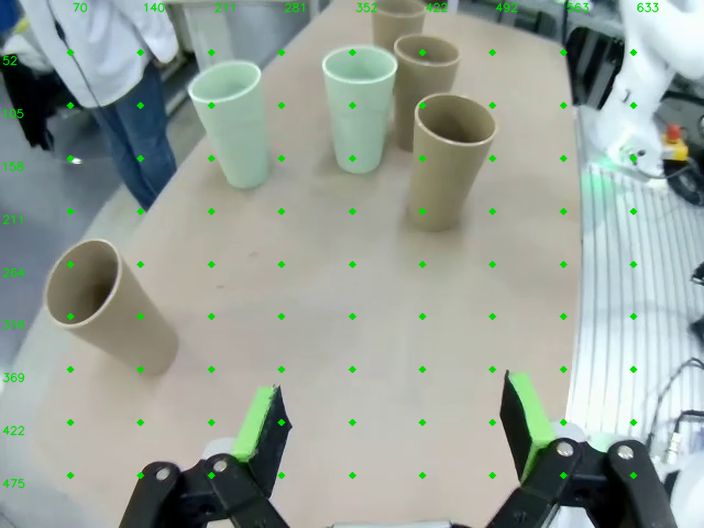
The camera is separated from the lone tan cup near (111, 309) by 28.4 cm.
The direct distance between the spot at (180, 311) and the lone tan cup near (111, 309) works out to 16.5 cm.
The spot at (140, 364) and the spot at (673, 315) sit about 87.3 cm from each other.
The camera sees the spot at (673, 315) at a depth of 59.3 cm.
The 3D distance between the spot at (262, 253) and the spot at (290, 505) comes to 29.6 cm.
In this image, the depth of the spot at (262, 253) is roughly 49.0 cm.
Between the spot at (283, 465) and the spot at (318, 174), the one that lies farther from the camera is the spot at (318, 174).
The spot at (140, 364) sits 37.1 cm from the camera.
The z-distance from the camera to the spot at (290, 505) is 34.2 cm.
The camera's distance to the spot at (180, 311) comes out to 44.8 cm.
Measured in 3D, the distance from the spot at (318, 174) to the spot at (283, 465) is 38.6 cm.
